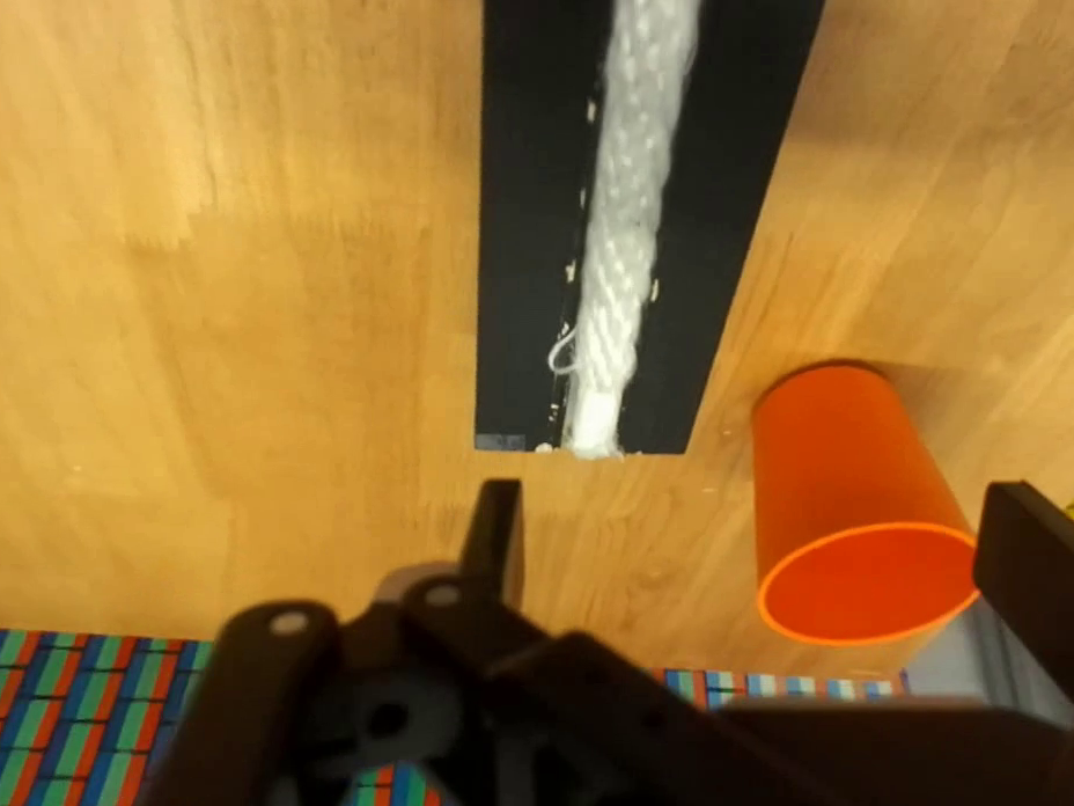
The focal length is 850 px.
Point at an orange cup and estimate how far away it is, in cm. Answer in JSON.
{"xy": [858, 519], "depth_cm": 26.2}
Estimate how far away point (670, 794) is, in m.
0.073
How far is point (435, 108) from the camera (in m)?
0.243
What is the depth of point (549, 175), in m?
0.196
